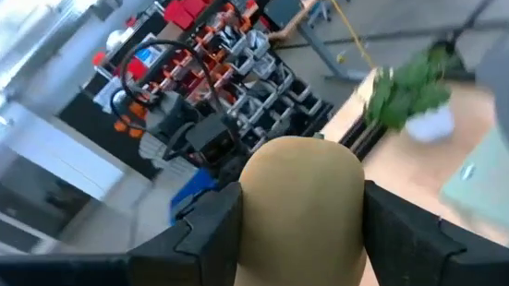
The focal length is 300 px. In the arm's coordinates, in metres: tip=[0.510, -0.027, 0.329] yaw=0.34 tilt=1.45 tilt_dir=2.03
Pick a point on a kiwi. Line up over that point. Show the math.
Kiwi: pixel (301, 209)
Where the gripper would land: (298, 194)
Gap right in the picture ≈ 0.006 m
Gap up in the picture ≈ -0.018 m
Picture right, in the arm's axes = (cos(yaw), sin(yaw)) = (cos(0.34), sin(0.34)) = (0.943, 0.333)
Picture up, in the arm's axes = (-sin(yaw), cos(yaw)) = (-0.333, 0.943)
Move = gap right · picture right + gap up · picture up = 0.006 · (0.943, 0.333) + (-0.018) · (-0.333, 0.943) = (0.012, -0.015) m
Goal = tip + move = (0.510, -0.027) + (0.012, -0.015) = (0.522, -0.042) m
Length of the move = √(0.012² + (-0.015)²) = 0.019 m
Lined up before the move (within 0.02 m)? 0.019 < 0.02, so yes
